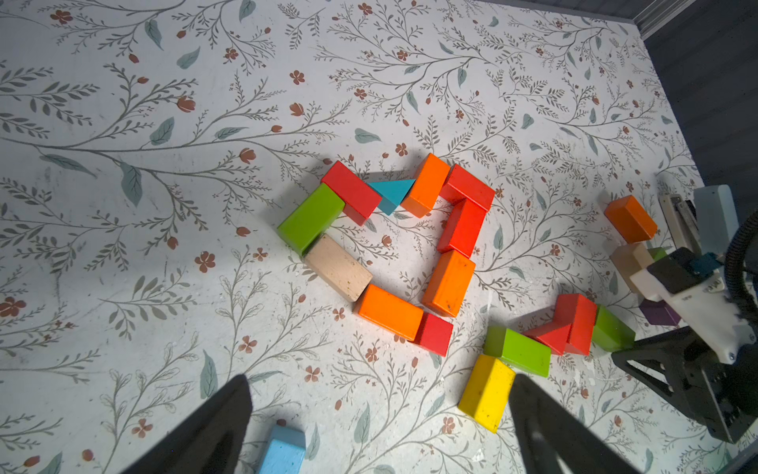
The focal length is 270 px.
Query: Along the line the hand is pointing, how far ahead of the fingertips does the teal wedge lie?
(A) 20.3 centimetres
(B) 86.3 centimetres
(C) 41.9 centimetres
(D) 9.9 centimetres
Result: A
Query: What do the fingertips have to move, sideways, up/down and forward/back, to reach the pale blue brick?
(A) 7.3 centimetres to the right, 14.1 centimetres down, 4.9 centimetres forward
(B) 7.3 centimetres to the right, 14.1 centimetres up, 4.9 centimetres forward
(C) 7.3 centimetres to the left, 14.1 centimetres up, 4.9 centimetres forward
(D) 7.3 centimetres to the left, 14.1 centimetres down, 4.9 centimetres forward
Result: D
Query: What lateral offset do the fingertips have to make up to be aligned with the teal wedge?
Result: 1.4 centimetres to the right
